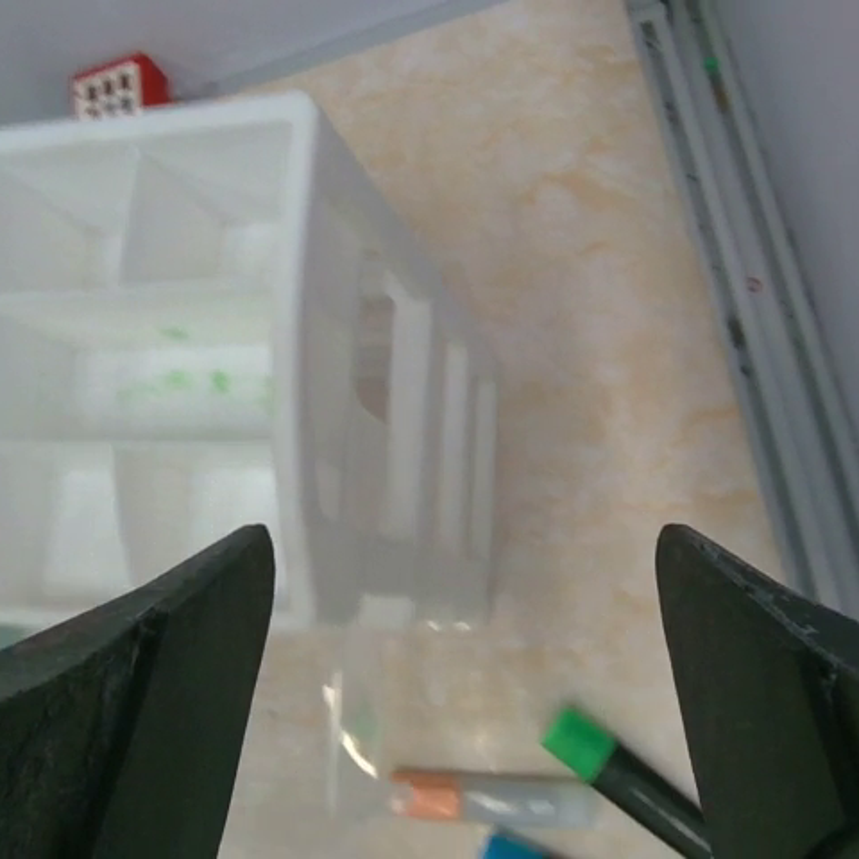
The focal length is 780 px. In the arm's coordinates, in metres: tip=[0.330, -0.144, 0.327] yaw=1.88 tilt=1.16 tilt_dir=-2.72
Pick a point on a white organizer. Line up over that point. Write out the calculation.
White organizer: at (229, 371)
Going straight down, the gripper lands at: (607, 615)
Error right in the image ≈ -0.121 m
Error up in the image ≈ 0.083 m
Image right, in the arm's axes = (cos(yaw), sin(yaw)) = (cos(1.88), sin(1.88)) = (-0.304, 0.953)
Image up, in the arm's axes = (-sin(yaw), cos(yaw)) = (-0.953, -0.304)
Move = error right × image right + error up × image up = -0.121 × (-0.304, 0.953) + 0.083 × (-0.953, -0.304) = (-0.042, -0.141) m
Target = tip + move = (0.330, -0.144) + (-0.042, -0.141) = (0.288, -0.285) m
Distance to move = √((-0.042)² + (-0.141)²) = 0.147 m
Lined up before moving (within 0.02 m)? 0.147 ≥ 0.02, so no
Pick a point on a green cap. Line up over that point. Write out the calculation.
Green cap: at (577, 741)
Going straight down, the gripper lands at: (607, 615)
Error right in the image ≈ -0.018 m
Error up in the image ≈ -0.068 m
Image right, in the arm's axes = (cos(yaw), sin(yaw)) = (cos(1.88), sin(1.88)) = (-0.304, 0.953)
Image up, in the arm's axes = (-sin(yaw), cos(yaw)) = (-0.953, -0.304)
Move = error right × image right + error up × image up = -0.018 × (-0.304, 0.953) + (-0.068) × (-0.953, -0.304) = (0.070, 0.004) m
Target = tip + move = (0.330, -0.144) + (0.070, 0.004) = (0.400, -0.140) m
Distance to move = √(0.070² + 0.004²) = 0.070 m
Lined up before moving (within 0.02 m)? 0.070 ≥ 0.02, so no
